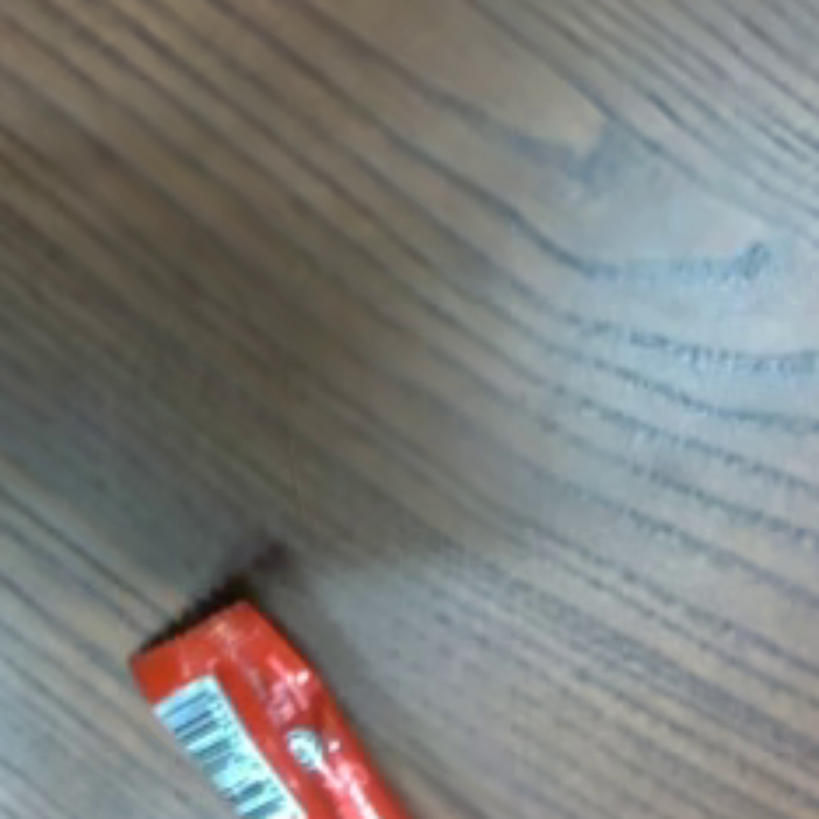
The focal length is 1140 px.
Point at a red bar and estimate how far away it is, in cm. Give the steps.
Pixel: (281, 761)
Endpoints: (243, 817), (347, 729)
Size in pixels = sqrt((347 - 243)^2 + (817 - 729)^2) = 136 px
Real size: about 2.6 cm
Depth = focal length * real size / size in pixels = 1140 * 2.6 / 136 = 21.8 cm
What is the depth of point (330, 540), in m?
0.226
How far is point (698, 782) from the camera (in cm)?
22.7
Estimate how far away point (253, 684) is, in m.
0.217
